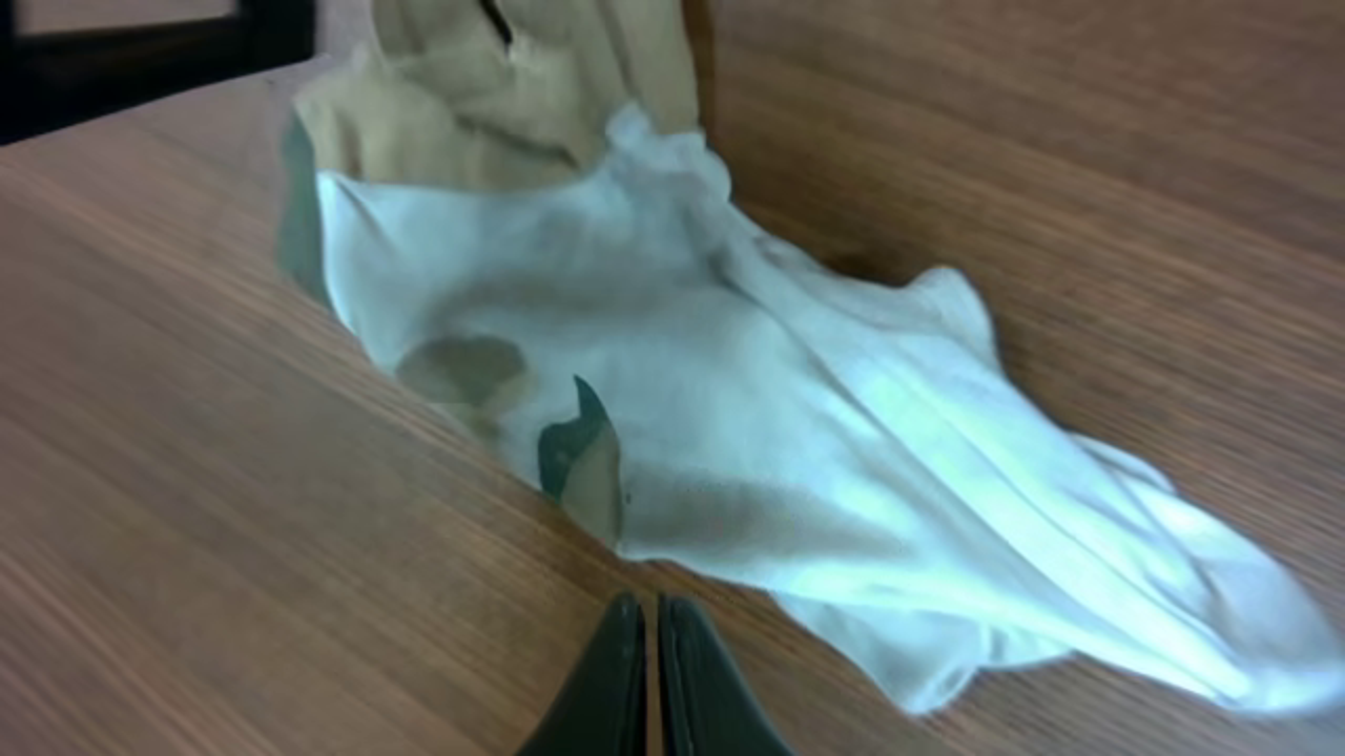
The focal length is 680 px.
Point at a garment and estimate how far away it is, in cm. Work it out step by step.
Position in the image: (759, 410)
Edges: (304, 135), (1302, 708)
Span in the image = √((1302 - 304)² + (708 - 135)²) = 1151 px
True span ≈ 32.2 cm
Distance = focal length · true span / span in the image = 680 · 32.2 / 1151 = 19.0 cm
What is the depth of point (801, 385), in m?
0.180
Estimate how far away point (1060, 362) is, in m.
0.178
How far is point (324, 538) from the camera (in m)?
0.236
